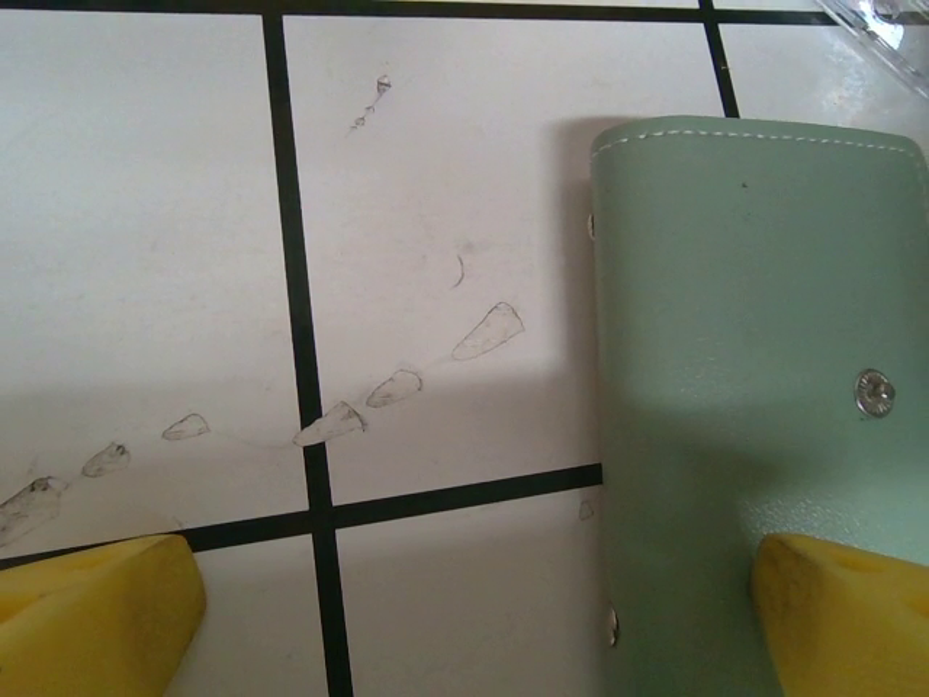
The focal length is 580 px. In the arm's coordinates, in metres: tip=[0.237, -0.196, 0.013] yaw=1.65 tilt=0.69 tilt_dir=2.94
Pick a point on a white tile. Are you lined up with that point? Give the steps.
White tile: pixel (479, 601)
Going straight down, the gripper lands at: (459, 553)
Error right in the picture ≈ 0.003 m
Error up in the picture ≈ -0.008 m
Picture right, in the arm's axes = (cos(yaw), sin(yaw)) = (cos(1.65), sin(1.65)) = (-0.079, 0.997)
Picture up, in the arm's axes = (-sin(yaw), cos(yaw)) = (-0.997, -0.079)
Move = error right · picture right + error up · picture up = 0.003 · (-0.079, 0.997) + (-0.008) · (-0.997, -0.079) = (0.008, 0.004) m
New position = tip + move = (0.237, -0.196) + (0.008, 0.004) = (0.245, -0.192) m
Distance to move = √(0.008² + 0.004²) = 0.009 m
Lined up (within 0.02 m)? 0.009 < 0.02, so yes
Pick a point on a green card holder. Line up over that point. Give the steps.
Green card holder: pixel (762, 246)
Going straight down, the gripper lands at: (459, 553)
Error right in the picture ≈ 0.050 m
Error up in the picture ≈ 0.053 m
Picture right, in the arm's axes = (cos(yaw), sin(yaw)) = (cos(1.65), sin(1.65)) = (-0.079, 0.997)
Picture up, in the arm's axes = (-sin(yaw), cos(yaw)) = (-0.997, -0.079)
Move = error right · picture right + error up · picture up = 0.050 · (-0.079, 0.997) + 0.053 · (-0.997, -0.079) = (-0.057, 0.046) m
New position = tip + move = (0.237, -0.196) + (-0.057, 0.046) = (0.180, -0.150) m
Distance to move = √((-0.057)² + 0.046²) = 0.073 m
Lined up already (within 0.02 m)? 0.073 ≥ 0.02, so no
